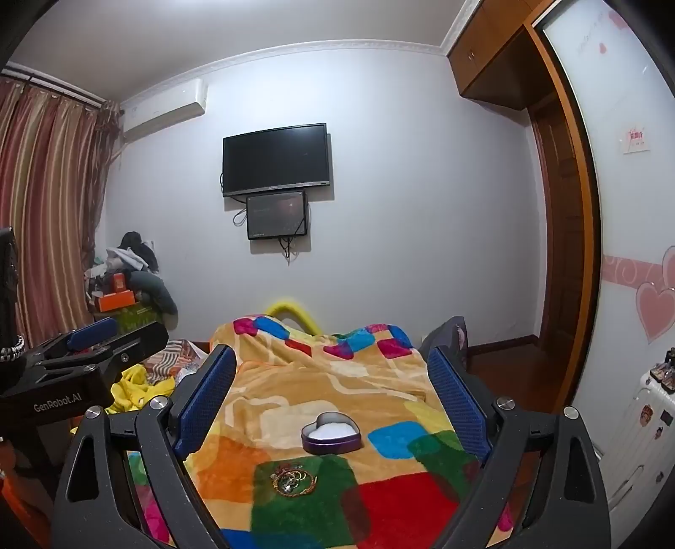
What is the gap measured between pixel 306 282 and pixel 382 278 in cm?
50.3

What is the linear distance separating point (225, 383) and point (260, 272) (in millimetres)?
1670

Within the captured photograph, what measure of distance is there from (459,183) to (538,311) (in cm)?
129.7

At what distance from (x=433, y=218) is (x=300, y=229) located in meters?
0.887

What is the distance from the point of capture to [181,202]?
1671 mm

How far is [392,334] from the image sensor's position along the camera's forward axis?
97.4 centimetres

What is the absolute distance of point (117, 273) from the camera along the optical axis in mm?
1308

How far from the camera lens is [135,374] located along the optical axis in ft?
2.162

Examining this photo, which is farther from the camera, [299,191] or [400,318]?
[400,318]

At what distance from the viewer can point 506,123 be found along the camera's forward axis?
4.860 ft

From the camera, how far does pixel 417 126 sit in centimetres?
153.7

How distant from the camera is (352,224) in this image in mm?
1659

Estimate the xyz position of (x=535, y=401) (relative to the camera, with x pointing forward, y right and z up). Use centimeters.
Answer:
(105.9, 124.2, -73.2)

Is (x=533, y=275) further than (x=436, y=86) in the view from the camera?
Yes

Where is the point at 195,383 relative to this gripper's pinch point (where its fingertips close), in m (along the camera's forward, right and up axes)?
(-0.037, -0.056, -0.007)

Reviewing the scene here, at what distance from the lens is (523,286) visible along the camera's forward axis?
168.1 cm

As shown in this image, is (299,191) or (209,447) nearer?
(209,447)

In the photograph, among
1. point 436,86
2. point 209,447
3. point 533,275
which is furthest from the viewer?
point 533,275

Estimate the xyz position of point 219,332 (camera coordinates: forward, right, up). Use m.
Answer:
(0.925, -0.415, -0.202)

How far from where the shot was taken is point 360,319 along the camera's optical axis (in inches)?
68.87

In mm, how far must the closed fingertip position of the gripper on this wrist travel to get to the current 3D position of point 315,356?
810

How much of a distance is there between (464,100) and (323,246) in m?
1.633

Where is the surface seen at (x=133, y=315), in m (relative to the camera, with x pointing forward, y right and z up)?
(1.408, -1.335, -0.250)

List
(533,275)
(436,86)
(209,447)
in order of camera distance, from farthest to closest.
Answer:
1. (533,275)
2. (436,86)
3. (209,447)

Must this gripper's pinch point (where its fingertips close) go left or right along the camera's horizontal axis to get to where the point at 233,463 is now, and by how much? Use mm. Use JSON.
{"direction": "left", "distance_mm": 144}

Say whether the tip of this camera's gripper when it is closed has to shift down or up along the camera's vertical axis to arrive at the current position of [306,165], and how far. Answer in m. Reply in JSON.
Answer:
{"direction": "up", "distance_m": 0.760}

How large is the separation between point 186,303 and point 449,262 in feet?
6.370
